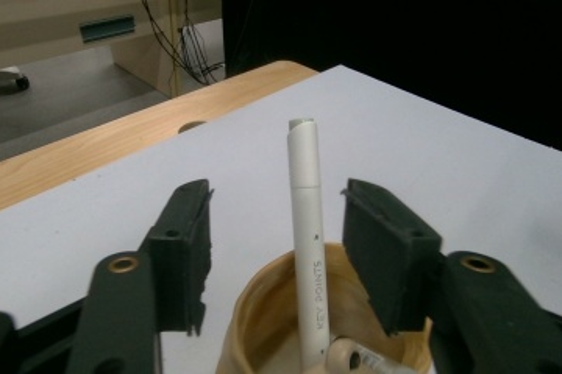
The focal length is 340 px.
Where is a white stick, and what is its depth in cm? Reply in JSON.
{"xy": [303, 136], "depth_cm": 13.3}
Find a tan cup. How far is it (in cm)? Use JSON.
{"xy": [261, 345], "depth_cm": 14.0}
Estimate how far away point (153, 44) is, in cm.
154.4
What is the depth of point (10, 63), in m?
1.092
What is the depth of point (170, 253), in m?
0.074
